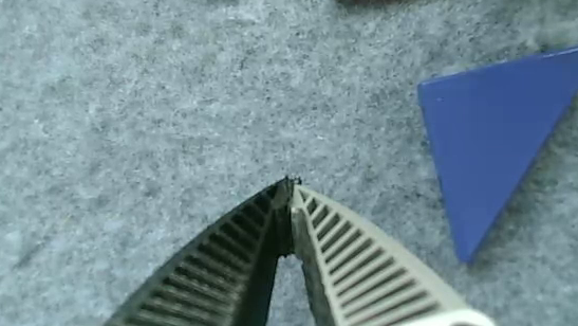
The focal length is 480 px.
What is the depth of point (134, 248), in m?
0.142
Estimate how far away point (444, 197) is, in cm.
12.0
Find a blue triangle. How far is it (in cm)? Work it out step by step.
Pixel: (503, 133)
Edges: (423, 82), (535, 154)
Size in pixels = √((535 - 423)² + (154 - 82)²) = 133 px
True size ≈ 3.2 cm
Distance from the camera = focal length · true size / size in pixels = 480 · 3.2 / 133 = 11.5 cm
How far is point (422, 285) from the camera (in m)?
0.083
